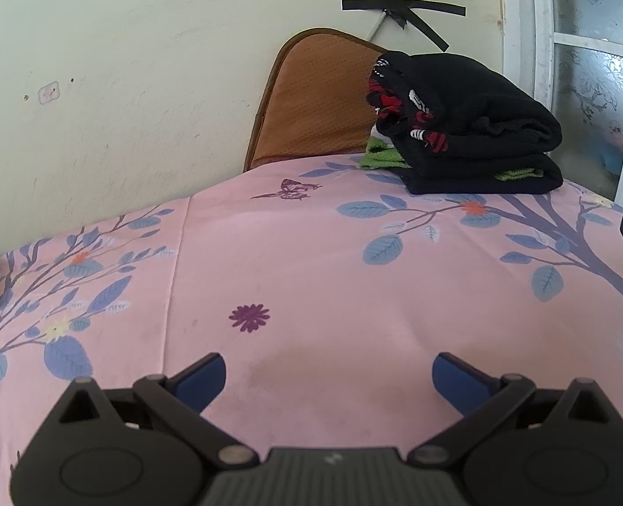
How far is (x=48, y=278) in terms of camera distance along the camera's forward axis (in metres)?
0.285

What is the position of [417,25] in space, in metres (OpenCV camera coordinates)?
(0.154, -0.353, 0.400)

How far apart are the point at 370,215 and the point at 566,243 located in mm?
186

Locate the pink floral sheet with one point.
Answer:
[324, 263]

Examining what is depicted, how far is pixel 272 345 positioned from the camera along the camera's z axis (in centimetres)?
18.0

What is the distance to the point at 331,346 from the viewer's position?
17.5 centimetres

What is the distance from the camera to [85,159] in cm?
35.1

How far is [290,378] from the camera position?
16.0 cm

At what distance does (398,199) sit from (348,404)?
21.6cm

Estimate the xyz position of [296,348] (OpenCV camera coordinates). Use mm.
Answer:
(-9, 52, 176)

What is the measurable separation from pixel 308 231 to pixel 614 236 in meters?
0.317

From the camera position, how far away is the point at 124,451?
0.173 feet

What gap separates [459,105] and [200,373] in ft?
1.100

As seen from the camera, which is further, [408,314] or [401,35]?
[401,35]

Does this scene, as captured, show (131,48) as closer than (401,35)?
Yes

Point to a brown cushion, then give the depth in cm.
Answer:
(320, 99), 41.2 cm

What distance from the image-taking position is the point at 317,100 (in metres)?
0.412

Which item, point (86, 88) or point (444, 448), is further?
point (86, 88)

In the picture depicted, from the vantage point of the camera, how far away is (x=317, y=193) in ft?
1.115
